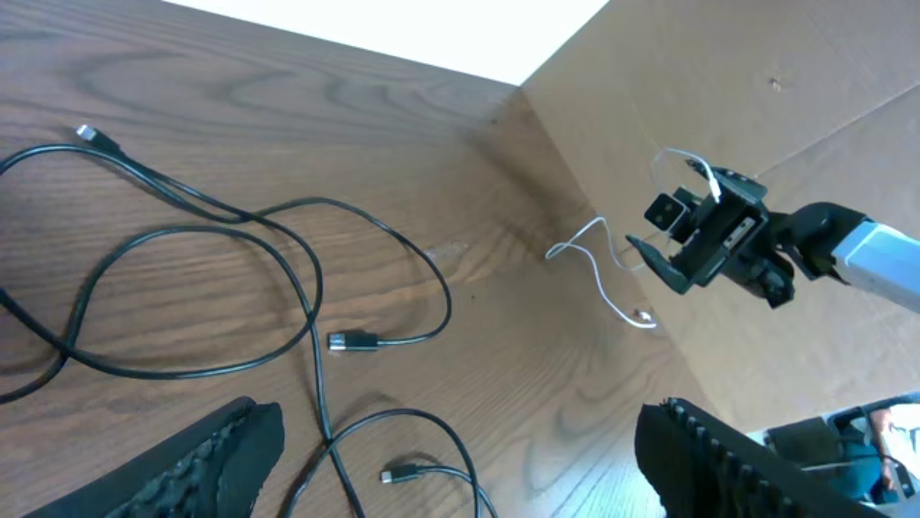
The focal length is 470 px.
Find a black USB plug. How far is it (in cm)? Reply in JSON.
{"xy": [350, 340], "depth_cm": 38.8}
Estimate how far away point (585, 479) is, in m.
0.522
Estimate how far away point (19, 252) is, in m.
0.267
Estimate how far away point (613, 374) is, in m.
0.682
